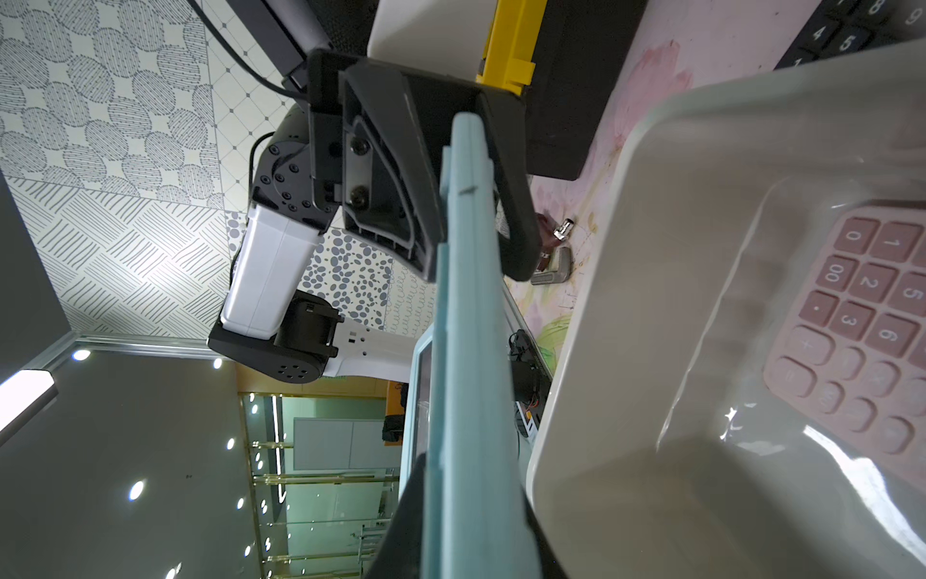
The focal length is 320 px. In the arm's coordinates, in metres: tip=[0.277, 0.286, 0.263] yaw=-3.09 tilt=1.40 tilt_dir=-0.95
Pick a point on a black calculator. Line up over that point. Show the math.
Black calculator: pixel (827, 34)
Where the gripper would land: right of the picture
Error right in the picture ≈ 0.072 m (measured in the arm's xy plane; from this camera angle, the point appears left of the landing spot)
Error up in the picture ≈ 0.229 m
Picture right, in the arm's axes = (cos(yaw), sin(yaw)) = (cos(-3.09), sin(-3.09)) = (-0.999, -0.052)
Picture up, in the arm's axes = (-sin(yaw), cos(yaw)) = (0.052, -0.999)
Move = error right × picture right + error up × picture up = 0.072 × (-0.999, -0.052) + 0.229 × (0.052, -0.999) = (-0.060, -0.233) m
Goal = tip + move = (0.277, 0.286) + (-0.060, -0.233) = (0.217, 0.053) m
Length of the move = √((-0.060)² + (-0.233)²) = 0.241 m
Lined up to begin with (within 0.02 m)? 0.241 ≥ 0.02, so no
